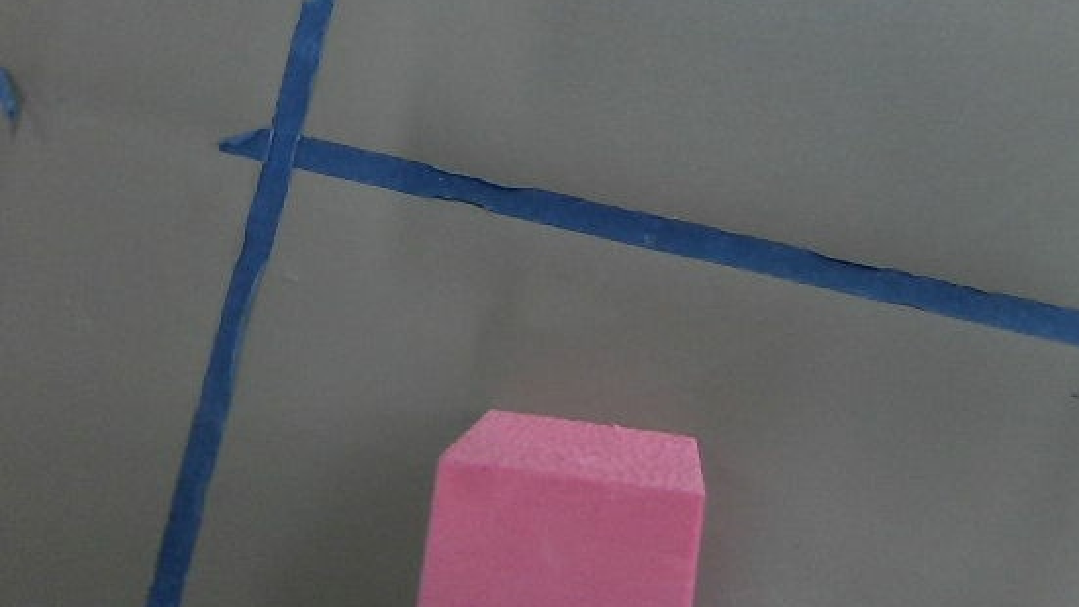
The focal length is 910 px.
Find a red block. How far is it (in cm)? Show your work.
Position in the image: (564, 535)
Opposite edges: (427, 531), (697, 564)
Size in pixels = sqrt((697 - 427)^2 + (564 - 531)^2) = 272 px
True size: about 5.9 cm
Depth = focal length * true size / size in pixels = 910 * 5.9 / 272 = 19.7 cm
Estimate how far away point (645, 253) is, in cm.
26.5
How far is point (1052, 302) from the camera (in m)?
0.260
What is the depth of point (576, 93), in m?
0.269
